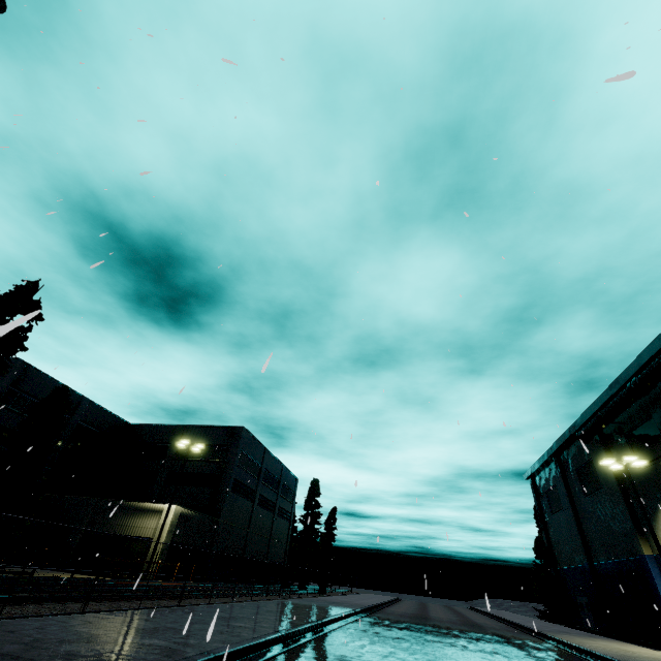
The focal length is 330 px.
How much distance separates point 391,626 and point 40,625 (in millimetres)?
17250

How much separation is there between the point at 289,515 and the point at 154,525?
31.9m

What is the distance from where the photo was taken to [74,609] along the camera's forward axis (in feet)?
33.5

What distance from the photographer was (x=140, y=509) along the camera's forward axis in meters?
28.4

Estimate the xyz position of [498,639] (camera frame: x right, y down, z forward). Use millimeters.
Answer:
(9014, 16613, 17750)

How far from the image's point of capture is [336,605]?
23.4 m

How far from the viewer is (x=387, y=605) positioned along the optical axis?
34406 millimetres

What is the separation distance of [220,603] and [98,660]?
14.1 metres

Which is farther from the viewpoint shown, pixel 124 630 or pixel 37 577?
pixel 37 577

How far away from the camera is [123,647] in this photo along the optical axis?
6.66m

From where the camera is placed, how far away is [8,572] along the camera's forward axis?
16.0 m

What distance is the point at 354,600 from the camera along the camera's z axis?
32375 mm

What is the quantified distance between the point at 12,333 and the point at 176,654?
20.8 meters

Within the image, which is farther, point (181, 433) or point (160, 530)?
point (181, 433)

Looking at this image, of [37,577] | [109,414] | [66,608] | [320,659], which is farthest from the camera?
[109,414]

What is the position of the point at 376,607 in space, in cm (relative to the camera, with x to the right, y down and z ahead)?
(404, 2440, 2908)

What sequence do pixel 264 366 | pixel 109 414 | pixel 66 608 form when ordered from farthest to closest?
pixel 109 414
pixel 66 608
pixel 264 366

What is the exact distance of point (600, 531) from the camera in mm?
29969

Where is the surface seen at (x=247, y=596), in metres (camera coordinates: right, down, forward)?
(-5.42, 17.34, 21.55)

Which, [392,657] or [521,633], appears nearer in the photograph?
[392,657]

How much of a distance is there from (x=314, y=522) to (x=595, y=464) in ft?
185

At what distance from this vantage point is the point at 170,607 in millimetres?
13531

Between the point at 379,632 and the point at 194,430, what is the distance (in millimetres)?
32342
